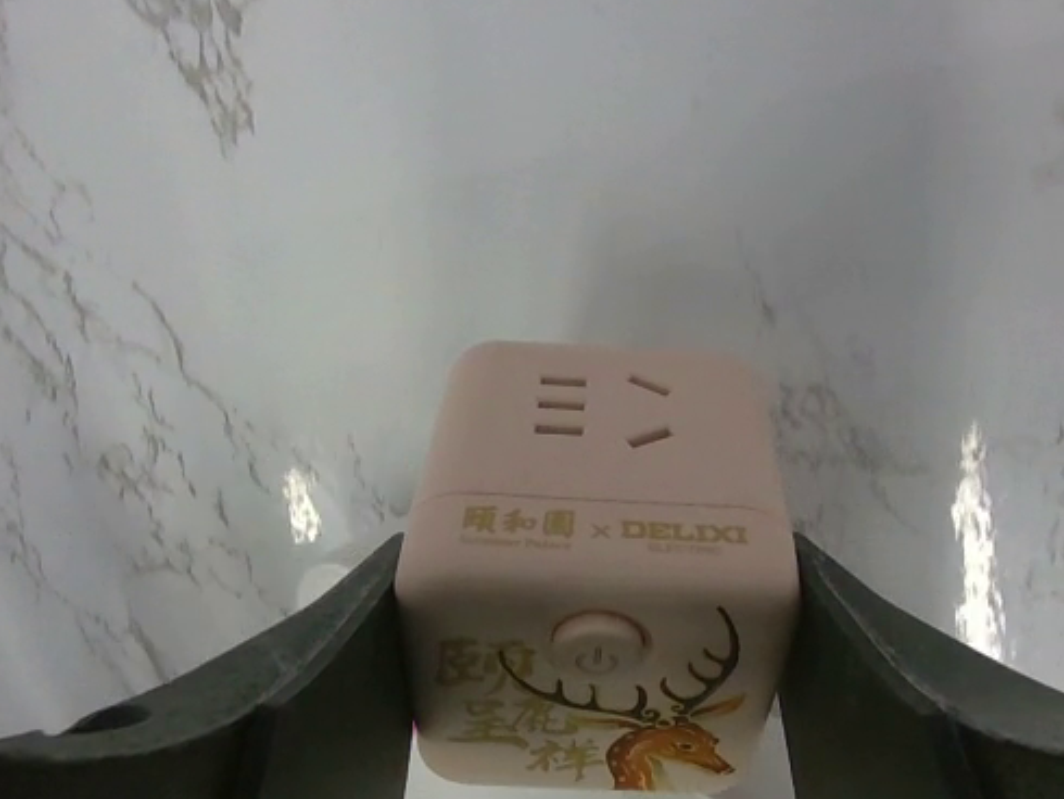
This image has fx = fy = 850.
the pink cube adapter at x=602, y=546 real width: 5 cm.
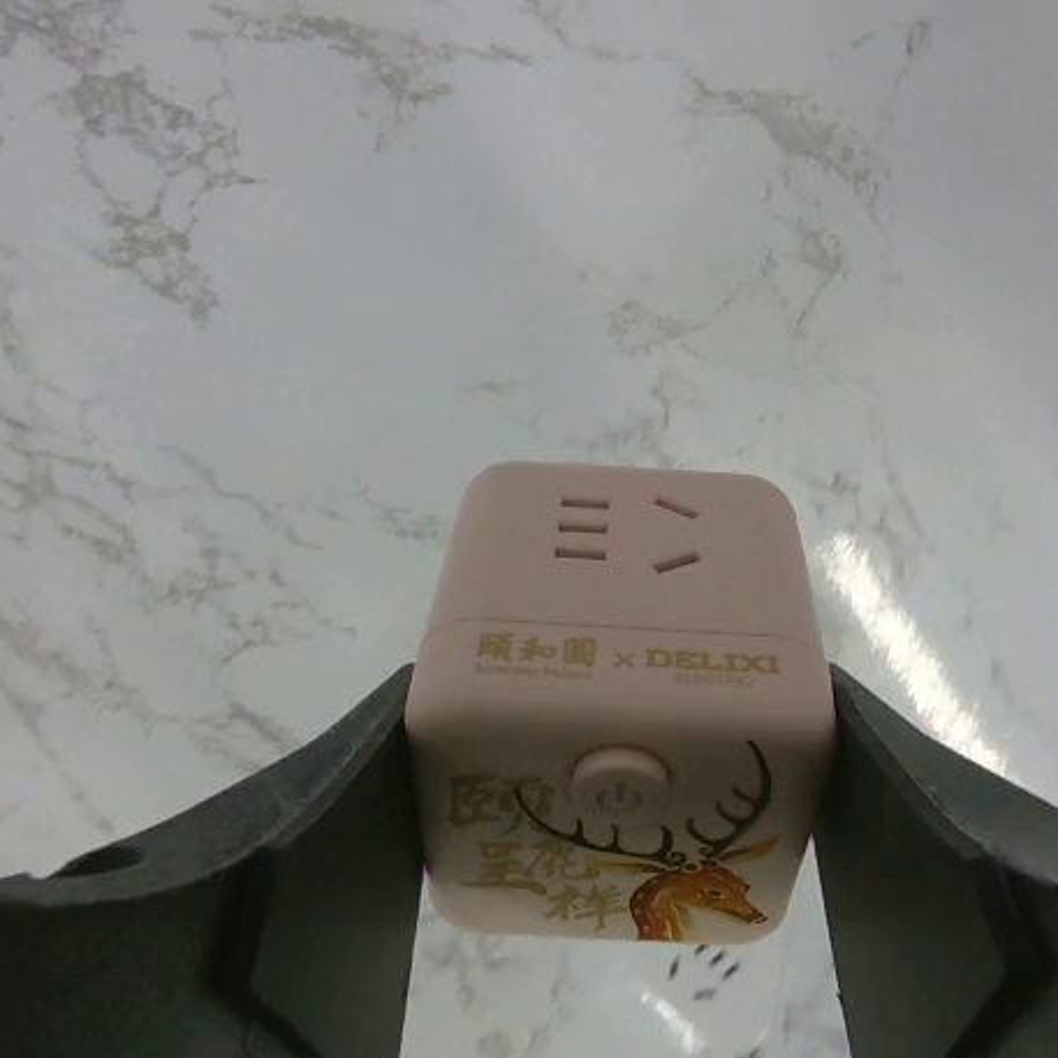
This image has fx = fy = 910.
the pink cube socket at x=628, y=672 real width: 5 cm.
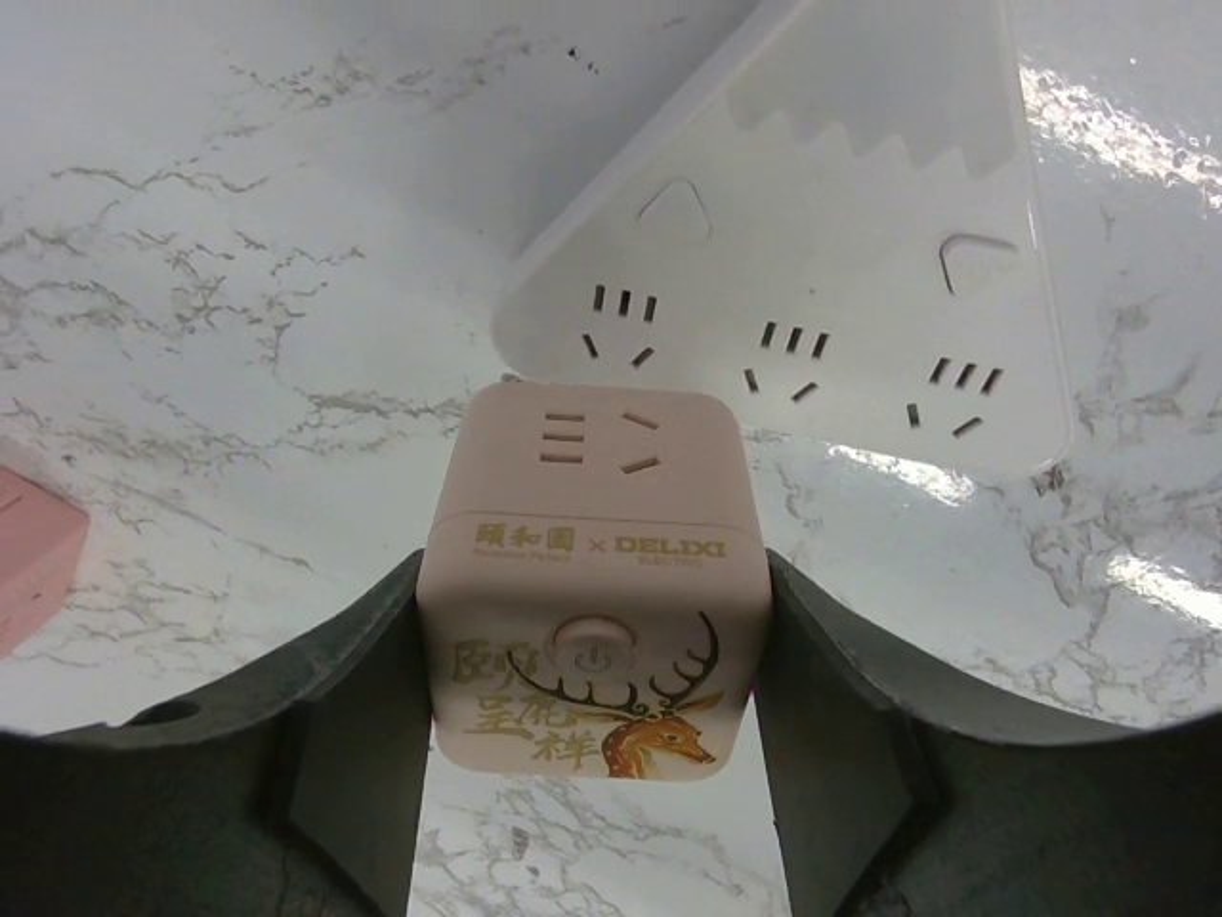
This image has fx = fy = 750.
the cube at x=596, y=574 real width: 5 cm.
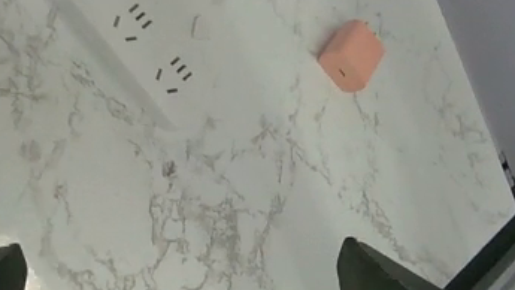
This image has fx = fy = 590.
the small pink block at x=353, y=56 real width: 5 cm.
